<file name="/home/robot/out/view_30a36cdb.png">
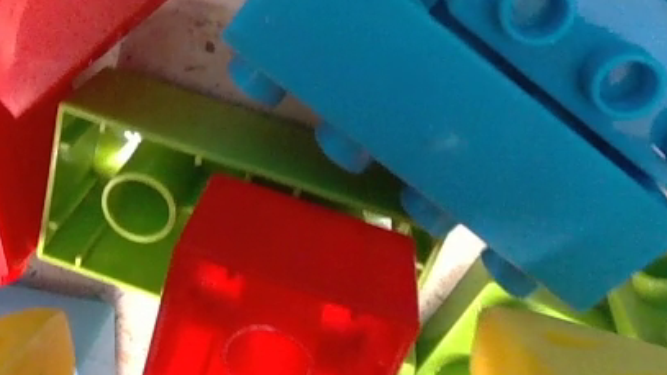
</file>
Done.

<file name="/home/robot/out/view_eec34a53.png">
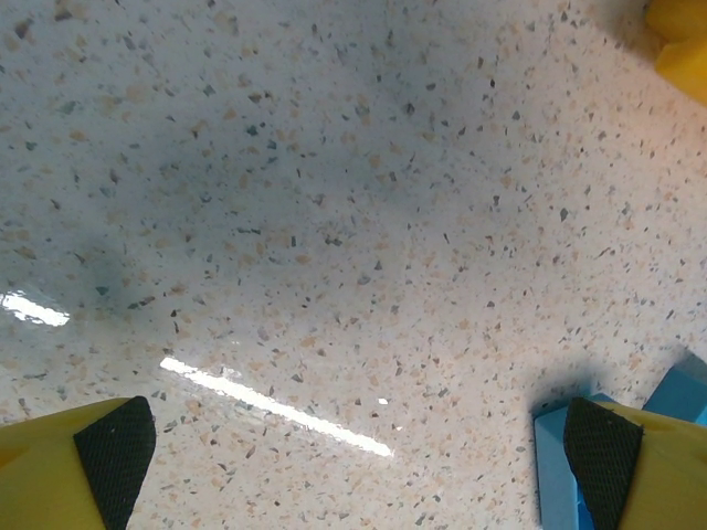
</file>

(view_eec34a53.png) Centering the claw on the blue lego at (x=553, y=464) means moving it 7 centimetres to the right and 7 centimetres down.
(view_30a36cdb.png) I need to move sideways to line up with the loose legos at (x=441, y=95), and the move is 2 centimetres to the right.
